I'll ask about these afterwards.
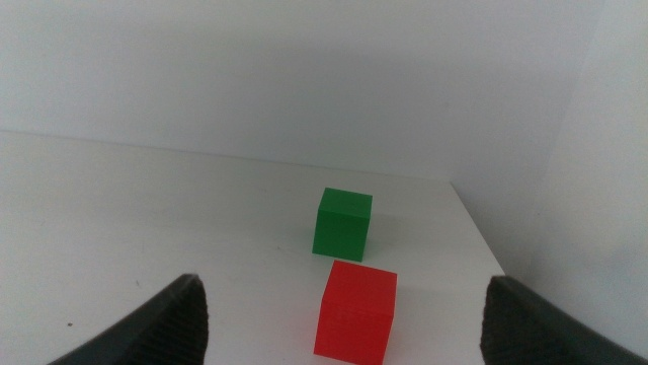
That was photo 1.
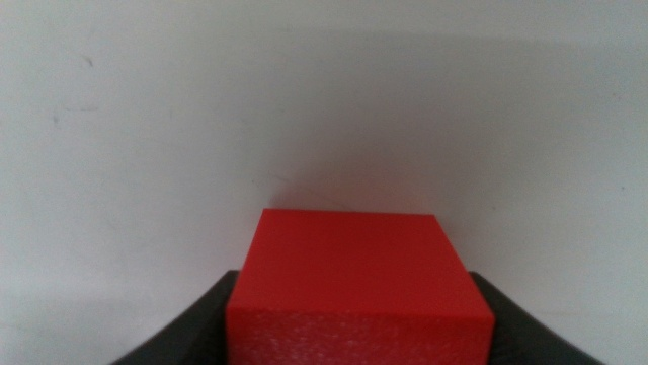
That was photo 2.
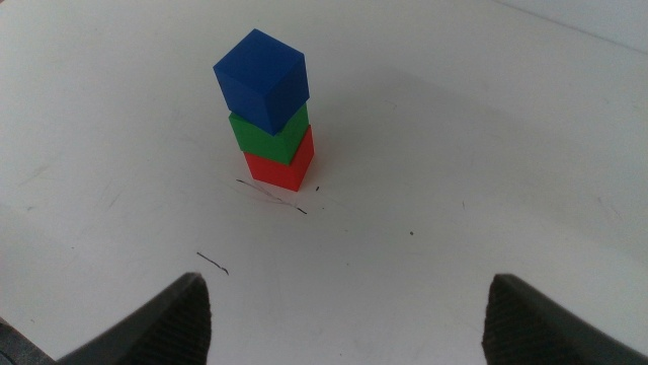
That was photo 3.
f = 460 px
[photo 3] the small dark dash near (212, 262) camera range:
0.433 m
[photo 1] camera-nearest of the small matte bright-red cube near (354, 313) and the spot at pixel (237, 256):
the small matte bright-red cube near (354, 313)
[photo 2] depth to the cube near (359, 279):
0.095 m
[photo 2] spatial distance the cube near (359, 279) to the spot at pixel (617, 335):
0.089 m
